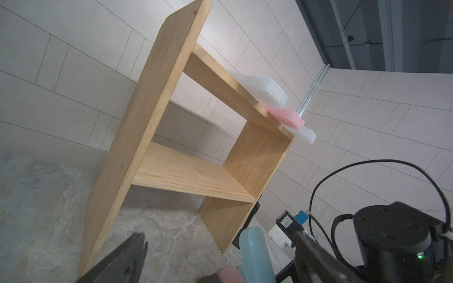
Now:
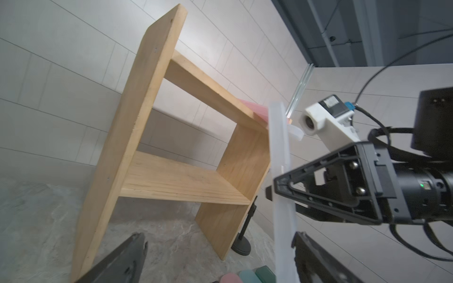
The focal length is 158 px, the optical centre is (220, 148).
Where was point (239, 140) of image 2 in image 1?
[248, 138]
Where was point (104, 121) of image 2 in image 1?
[117, 107]
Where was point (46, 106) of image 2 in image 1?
[62, 89]
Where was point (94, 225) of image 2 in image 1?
[106, 209]
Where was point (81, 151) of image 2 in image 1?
[93, 135]
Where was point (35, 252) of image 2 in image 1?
[49, 229]
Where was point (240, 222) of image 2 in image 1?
[243, 218]
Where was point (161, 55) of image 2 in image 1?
[183, 47]
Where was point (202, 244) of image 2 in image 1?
[204, 236]
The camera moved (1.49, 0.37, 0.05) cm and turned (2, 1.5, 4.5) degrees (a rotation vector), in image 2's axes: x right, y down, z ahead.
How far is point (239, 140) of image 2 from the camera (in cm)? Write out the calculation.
Match in image 1: (248, 138)
Lens distortion: small
With the camera's turn undone = (248, 138) rotated by (-2, -1.5, -4.5) degrees = (243, 142)
Parallax in x = 243 - 239 = 4 px, too small to triangulate
Estimated depth ≈ 56.8 cm
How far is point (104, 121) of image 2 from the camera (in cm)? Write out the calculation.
Match in image 1: (117, 107)
Lens distortion: small
With the camera's turn undone = (117, 107) rotated by (-2, -1.5, -4.5) degrees = (109, 121)
Parallax in x = 109 - 104 = 5 px, too small to triangulate
Estimated depth ≈ 51.6 cm
